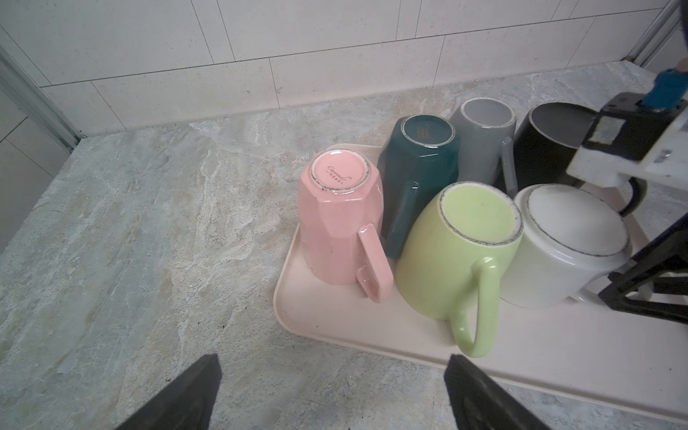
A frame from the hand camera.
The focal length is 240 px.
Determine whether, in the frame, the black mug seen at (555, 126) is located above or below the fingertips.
Above
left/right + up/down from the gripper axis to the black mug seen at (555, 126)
Right 22.4 cm, up 6.6 cm
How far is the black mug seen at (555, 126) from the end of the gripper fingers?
30.1 cm
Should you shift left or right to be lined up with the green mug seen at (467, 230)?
Right
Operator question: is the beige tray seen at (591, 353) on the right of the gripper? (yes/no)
Yes
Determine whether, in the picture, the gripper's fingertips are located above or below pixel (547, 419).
Above
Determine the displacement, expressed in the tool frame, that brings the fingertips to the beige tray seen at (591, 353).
Right 23.1 cm, down 9.8 cm, forward 7.9 cm
